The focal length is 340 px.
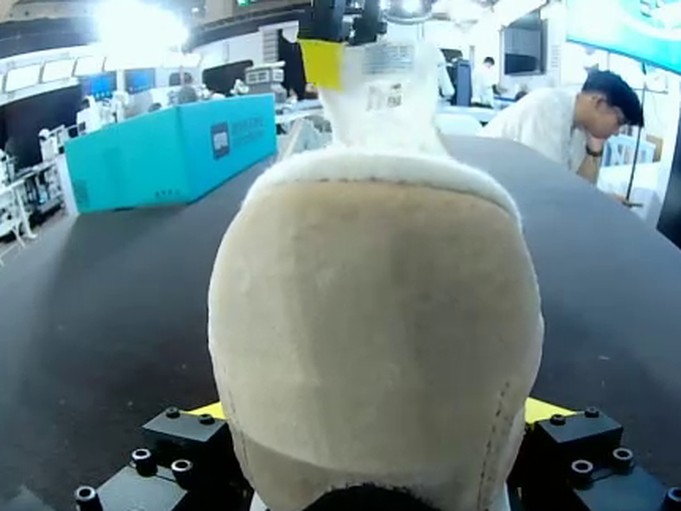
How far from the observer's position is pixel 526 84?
4.114 meters

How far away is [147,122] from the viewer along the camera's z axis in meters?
0.388

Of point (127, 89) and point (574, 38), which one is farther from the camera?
point (127, 89)

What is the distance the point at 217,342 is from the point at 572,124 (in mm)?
1296

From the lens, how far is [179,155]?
1.341 ft

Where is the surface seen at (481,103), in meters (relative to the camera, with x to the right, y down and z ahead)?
(1.531, -1.738, 3.255)

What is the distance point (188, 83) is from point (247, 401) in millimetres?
7054

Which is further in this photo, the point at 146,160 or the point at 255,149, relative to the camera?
the point at 255,149

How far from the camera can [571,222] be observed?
0.318 meters

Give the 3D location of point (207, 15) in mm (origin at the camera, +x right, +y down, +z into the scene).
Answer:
(-2794, -4703, 4972)

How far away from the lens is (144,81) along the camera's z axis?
4684mm

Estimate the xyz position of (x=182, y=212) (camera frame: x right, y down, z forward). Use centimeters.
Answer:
(-21.2, -5.7, 40.9)

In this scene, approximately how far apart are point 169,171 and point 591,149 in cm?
129.0

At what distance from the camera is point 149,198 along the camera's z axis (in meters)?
0.447

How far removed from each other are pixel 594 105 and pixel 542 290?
3.549ft

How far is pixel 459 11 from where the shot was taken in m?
4.393

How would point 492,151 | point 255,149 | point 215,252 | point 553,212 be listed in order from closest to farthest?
1. point 215,252
2. point 553,212
3. point 255,149
4. point 492,151

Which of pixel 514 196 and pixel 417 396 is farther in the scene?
pixel 514 196

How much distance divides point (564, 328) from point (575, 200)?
1.051 ft

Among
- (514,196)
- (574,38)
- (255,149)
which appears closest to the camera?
(514,196)

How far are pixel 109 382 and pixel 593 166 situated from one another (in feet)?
4.670

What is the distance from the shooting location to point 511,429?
0.174 feet

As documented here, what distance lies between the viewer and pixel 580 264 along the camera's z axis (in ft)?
0.773
